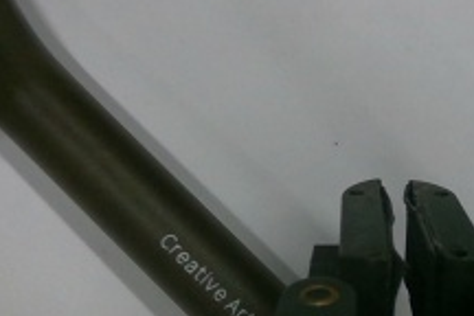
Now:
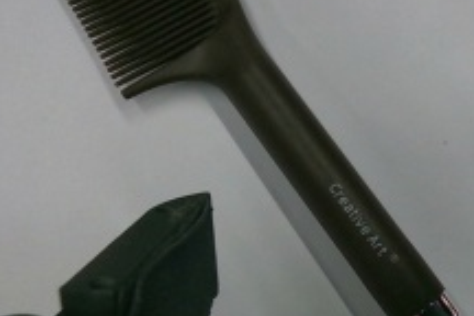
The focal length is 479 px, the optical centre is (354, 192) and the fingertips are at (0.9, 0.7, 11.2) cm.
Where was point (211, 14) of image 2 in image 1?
out of view
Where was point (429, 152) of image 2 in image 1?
[314, 160]
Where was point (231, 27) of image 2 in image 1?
out of view
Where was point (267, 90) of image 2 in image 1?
[53, 110]
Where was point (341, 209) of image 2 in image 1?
[181, 269]
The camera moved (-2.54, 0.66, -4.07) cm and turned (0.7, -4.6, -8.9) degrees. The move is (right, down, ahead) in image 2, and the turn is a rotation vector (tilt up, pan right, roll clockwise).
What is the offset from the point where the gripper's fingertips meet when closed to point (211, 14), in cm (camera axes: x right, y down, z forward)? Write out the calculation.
In image 1: out of view, so can't triangulate
Depth ≈ 15.5 cm
Right of the camera = (x - centre x) × depth / focal length = (211 - 354) × 15.5 / 479 = -4.6 cm
Down from the camera = (y - centre y) × depth / focal length = (14 - 192) × 15.5 / 479 = -5.8 cm
Offset = (right, down, depth) - fingertips = (-4.6, -5.8, 15.5) - (0.9, 0.7, 11.2) = (-5.5, -6.5, 4.3) cm
If I closed now, would that point be between the fingertips? no
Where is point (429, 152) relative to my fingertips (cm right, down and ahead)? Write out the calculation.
In image 1: (314, 160)
Lens distortion: small
Corrected for the turn = (314, 160) rotated by (-0.7, 4.6, 8.9) degrees = (357, 163)
Parallax in x = 357 - 429 = -72 px
Pixels from centre = 357 - 354 = 3 px
Depth = (focal length × move right - pixels from centre × move ahead) / parallax = (479 × (-2.54) - 3 × (-4.07)) / (-72) = (-1216.66 - (-12.21)) / (-72) = -1204.45 / (-72) = 16.7 cm
Right of the camera = (x - centre x) × depth / focal length = (429 - 354) × 16.7 / 479 = 2.6 cm
Down from the camera = (y - centre y) × depth / focal length = (152 - 192) × 16.7 / 479 = -1.4 cm
Offset = (right, down, depth) - fingertips = (2.6, -1.4, 16.7) - (0.9, 0.7, 11.2) = (1.7, -2.1, 5.5) cm
If I closed now, would that point be between the fingertips? no
